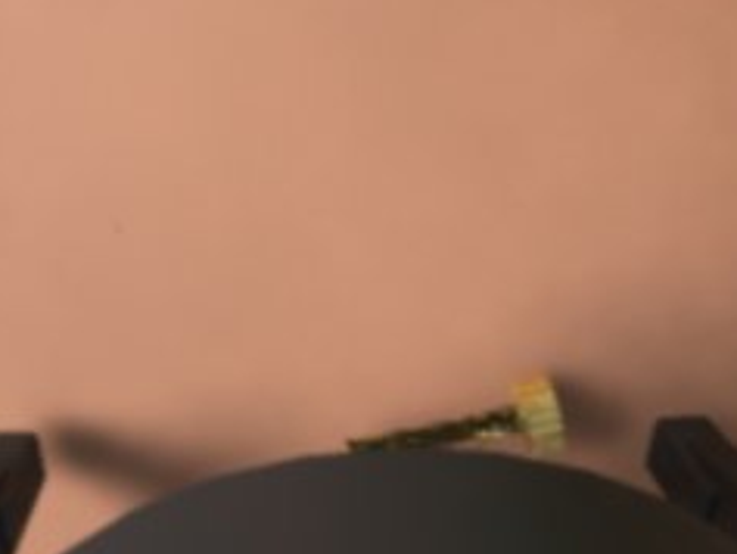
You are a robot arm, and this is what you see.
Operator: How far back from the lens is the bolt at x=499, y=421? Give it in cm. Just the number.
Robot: 13
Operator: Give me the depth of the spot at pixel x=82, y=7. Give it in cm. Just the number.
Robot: 10
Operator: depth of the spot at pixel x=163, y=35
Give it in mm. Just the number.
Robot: 104
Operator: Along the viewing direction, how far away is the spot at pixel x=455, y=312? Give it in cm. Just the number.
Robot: 13
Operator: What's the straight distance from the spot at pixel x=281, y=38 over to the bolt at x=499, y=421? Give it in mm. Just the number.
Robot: 66
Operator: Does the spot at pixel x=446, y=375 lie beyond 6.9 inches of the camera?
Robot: No
